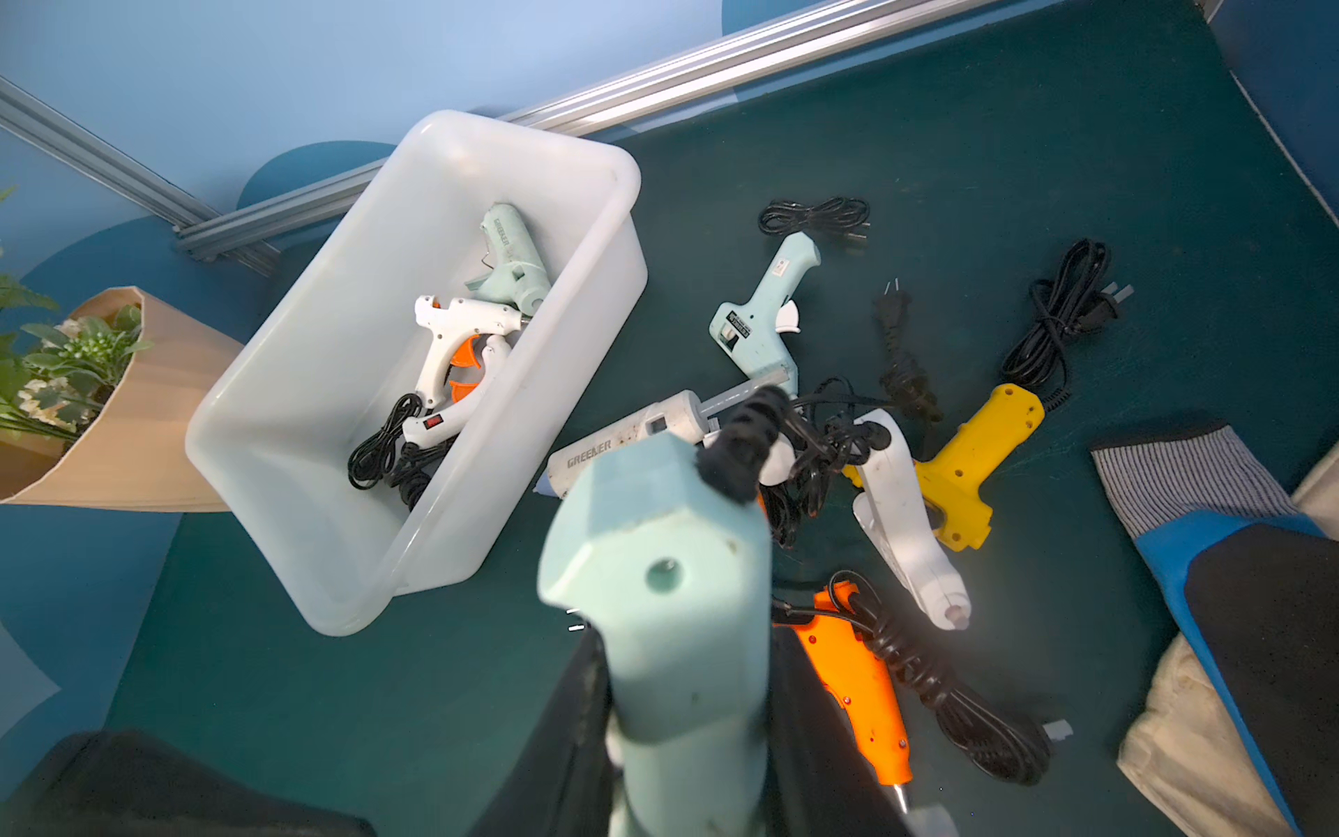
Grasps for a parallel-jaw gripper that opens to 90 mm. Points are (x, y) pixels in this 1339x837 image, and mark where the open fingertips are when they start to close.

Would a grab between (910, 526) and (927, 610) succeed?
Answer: No

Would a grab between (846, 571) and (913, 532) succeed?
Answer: No

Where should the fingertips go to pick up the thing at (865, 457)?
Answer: [[843, 542], [971, 522]]

